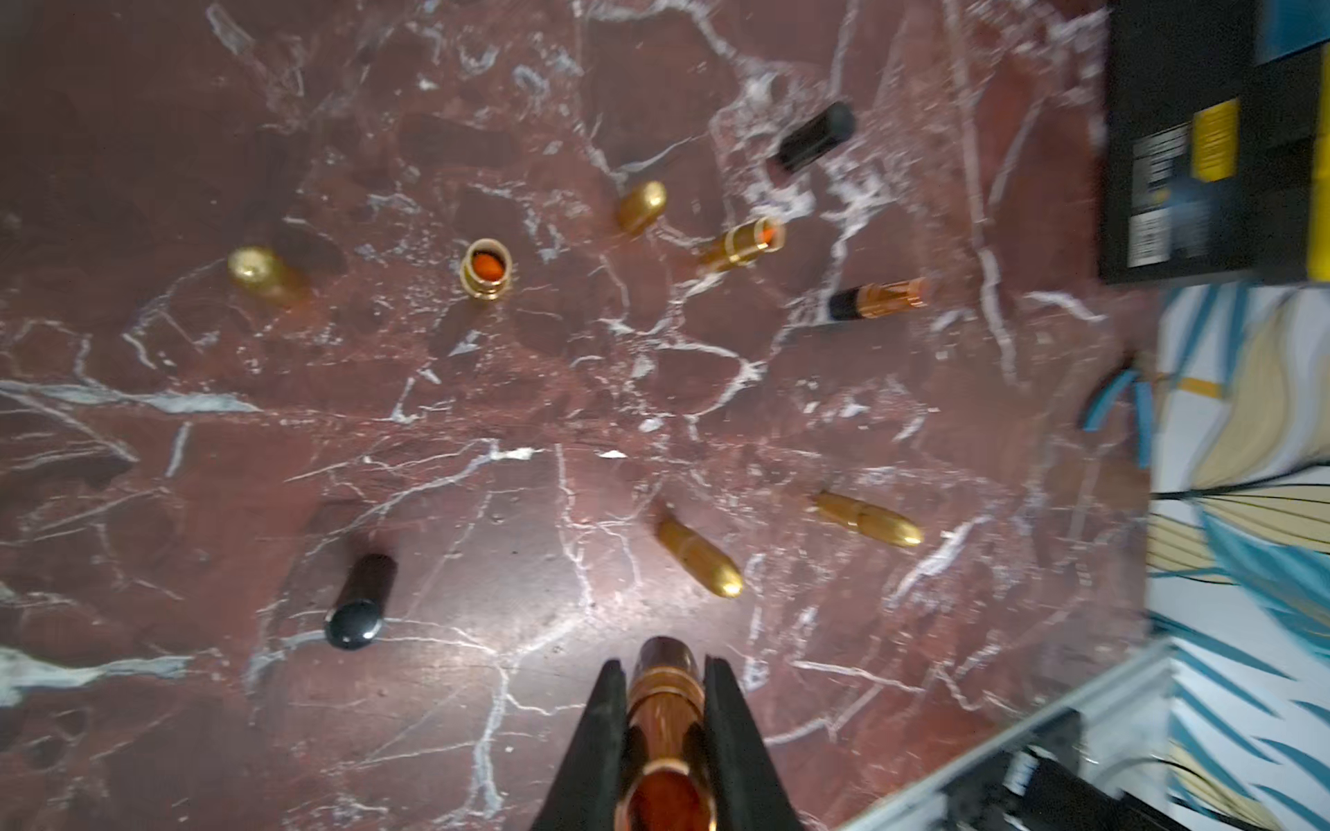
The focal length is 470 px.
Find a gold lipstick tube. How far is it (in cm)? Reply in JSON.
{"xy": [880, 523], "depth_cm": 28.0}
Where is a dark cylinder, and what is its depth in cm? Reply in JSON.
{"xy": [828, 131], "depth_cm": 25.8}
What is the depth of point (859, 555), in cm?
34.9
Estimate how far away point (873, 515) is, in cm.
28.7
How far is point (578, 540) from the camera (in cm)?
26.1
